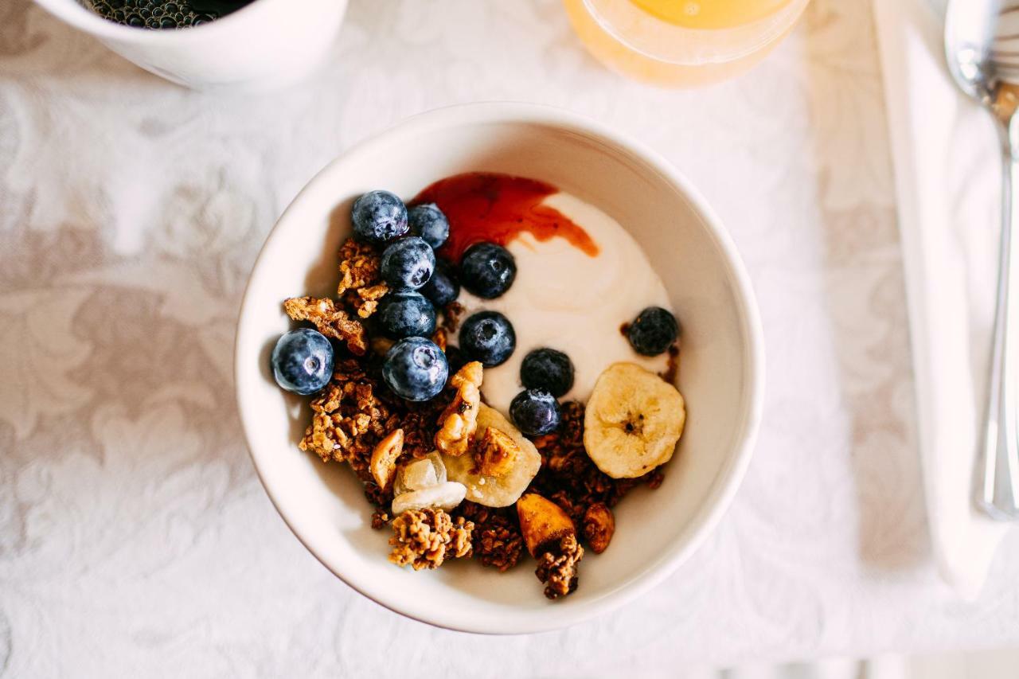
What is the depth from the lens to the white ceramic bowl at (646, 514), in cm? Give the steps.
Edge pixels: (497, 103), (497, 635)
Real size across the view ~ 14.2 cm
Size in pixels = 635 - 103 = 532 px
Focal length ~ 1390 px
Distance = focal length * real size / size in pixels = 1390 * 14.2 / 532 = 37.1 cm
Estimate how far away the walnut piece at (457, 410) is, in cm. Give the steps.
Edge pixels: (475, 361), (450, 456)
Real size across the view ~ 2.7 cm
Size in pixels = sqrt((475 - 450)**2 + (456 - 361)**2) = 98 px
Distance = focal length * real size / size in pixels = 1390 * 2.7 / 98 = 38.3 cm
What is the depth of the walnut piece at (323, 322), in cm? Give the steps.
Edge pixels: (284, 301), (367, 346)
Real size across the view ~ 2.6 cm
Size in pixels = sqrt((367 - 284)**2 + (346 - 301)**2) = 94 px
Distance = focal length * real size / size in pixels = 1390 * 2.6 / 94 = 38.4 cm
